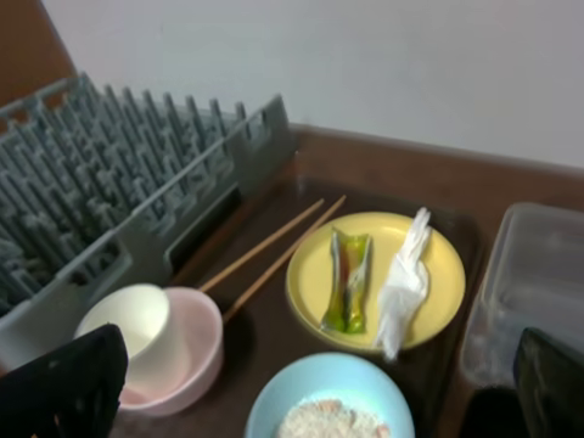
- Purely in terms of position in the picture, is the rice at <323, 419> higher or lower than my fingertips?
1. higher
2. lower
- 2. lower
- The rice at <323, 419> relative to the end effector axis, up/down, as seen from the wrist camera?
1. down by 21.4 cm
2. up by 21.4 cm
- 1. down by 21.4 cm
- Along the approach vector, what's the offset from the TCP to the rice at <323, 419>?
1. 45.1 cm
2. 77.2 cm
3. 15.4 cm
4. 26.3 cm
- 3. 15.4 cm
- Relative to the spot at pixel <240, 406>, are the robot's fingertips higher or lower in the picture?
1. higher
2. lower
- 1. higher
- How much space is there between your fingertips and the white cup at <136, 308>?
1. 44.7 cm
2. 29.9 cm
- 2. 29.9 cm
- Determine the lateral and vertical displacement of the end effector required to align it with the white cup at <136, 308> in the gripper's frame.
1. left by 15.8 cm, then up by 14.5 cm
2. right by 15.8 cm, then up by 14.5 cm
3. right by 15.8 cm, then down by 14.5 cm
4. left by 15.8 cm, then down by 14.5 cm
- 4. left by 15.8 cm, then down by 14.5 cm
